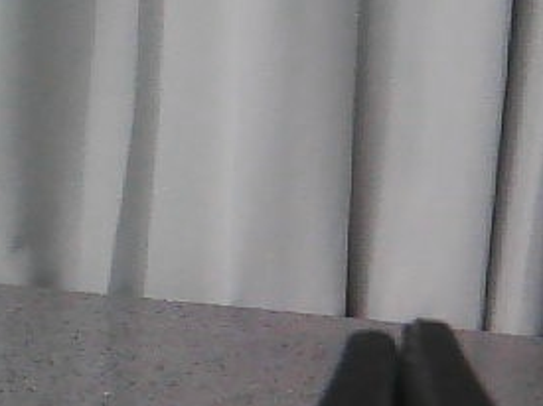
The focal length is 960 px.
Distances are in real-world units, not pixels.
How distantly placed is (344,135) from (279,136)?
0.164ft

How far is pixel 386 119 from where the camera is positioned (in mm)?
746

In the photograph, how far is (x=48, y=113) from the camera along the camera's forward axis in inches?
29.95

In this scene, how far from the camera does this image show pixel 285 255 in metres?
0.765

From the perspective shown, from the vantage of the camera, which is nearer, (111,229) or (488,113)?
(488,113)

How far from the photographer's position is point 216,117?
0.763m

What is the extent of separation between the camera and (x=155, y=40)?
0.764 metres

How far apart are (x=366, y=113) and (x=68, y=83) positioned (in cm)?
22.7

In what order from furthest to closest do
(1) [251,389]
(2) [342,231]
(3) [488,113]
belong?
(2) [342,231] > (3) [488,113] > (1) [251,389]

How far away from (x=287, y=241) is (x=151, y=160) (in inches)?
5.03

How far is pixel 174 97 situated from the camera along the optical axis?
0.772m

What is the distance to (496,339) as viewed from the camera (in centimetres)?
75.8

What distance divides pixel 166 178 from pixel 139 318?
0.114 metres

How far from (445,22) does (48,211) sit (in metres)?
0.341

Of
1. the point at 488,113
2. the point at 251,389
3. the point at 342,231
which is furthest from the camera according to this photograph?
the point at 342,231

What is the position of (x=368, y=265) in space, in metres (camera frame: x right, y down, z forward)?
(0.078, 0.050, 0.779)

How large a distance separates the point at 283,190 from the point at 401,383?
2.134ft

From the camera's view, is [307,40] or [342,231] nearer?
[307,40]

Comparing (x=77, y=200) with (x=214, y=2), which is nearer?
(x=214, y=2)

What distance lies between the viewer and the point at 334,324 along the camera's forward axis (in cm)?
76.4

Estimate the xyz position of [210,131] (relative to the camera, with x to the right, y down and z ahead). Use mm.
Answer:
(-47, -57, 768)

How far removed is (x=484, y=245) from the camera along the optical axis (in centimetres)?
74.5

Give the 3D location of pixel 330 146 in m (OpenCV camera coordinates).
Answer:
(0.045, -0.043, 0.737)
